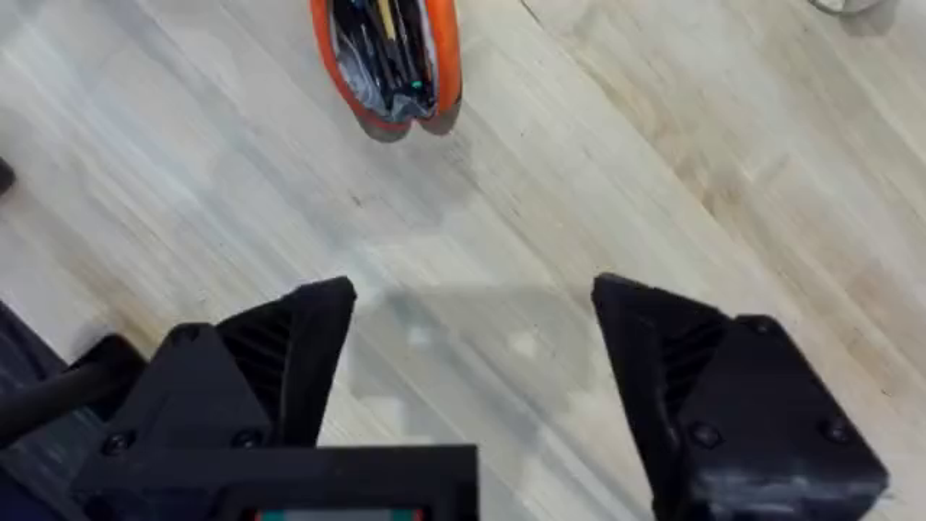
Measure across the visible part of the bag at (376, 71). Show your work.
Physical size: about 8.7 cm
Endpoints: (327, 71), (460, 71)
Size in pixels = 460 - 327 = 133 px
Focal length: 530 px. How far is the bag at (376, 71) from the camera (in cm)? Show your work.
Depth = focal length * physical size / size in pixels = 530 * 8.7 / 133 = 34.7 cm
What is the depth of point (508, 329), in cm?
43.2
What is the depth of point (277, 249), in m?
0.41
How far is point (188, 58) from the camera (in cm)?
40.4
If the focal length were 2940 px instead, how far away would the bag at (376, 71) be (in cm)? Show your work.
Depth = focal length * physical size / size in pixels = 2940 * 8.7 / 133 = 192.3 cm
